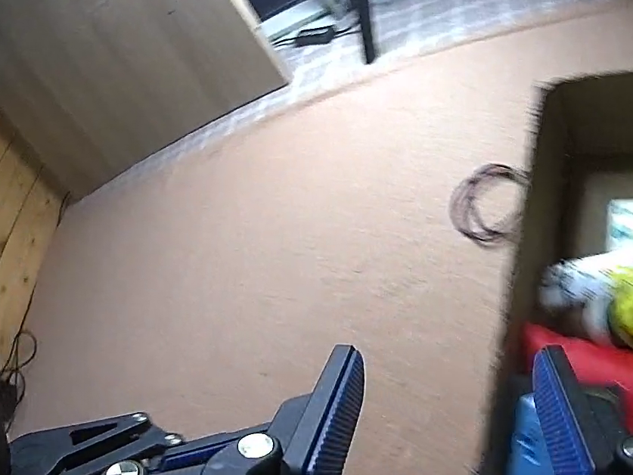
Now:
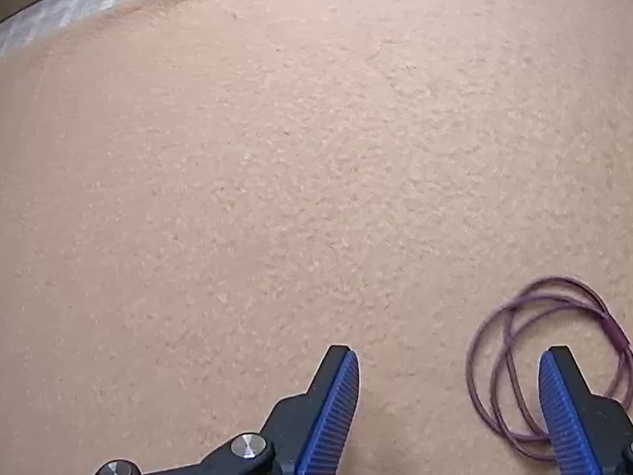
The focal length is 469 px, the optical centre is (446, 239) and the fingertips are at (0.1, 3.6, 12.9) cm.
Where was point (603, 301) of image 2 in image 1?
[514, 169]
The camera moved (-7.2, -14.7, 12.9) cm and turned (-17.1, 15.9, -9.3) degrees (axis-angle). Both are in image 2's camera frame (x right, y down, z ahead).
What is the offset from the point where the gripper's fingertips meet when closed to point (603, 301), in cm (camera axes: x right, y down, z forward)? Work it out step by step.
In image 1: (514, 169)
Lens distortion: small
Without the rotation = (514, 169) rotated by (17.1, -15.9, 9.3) degrees = (406, 17)
Parallax in y = 17 - 301 = -284 px
Pixels from centre = 17 - 239 = -222 px
Depth = (focal length * move down - pixels from centre * move ahead) / parallax = (469 * (-14.7) - (-222) * 12.9) / (-284) = (-6894.3 - (-2863.8)) / (-284) = -4030.5 / (-284) = 14.2 cm
Right of the camera ~ 5.0 cm
Down from the camera ~ 2.0 cm
Offset = (right, down, depth) - fingertips = (5.0, 2.0, 14.2) - (0.1, 3.6, 12.9) = (4.9, -1.6, 1.3) cm
Between the fingers? no
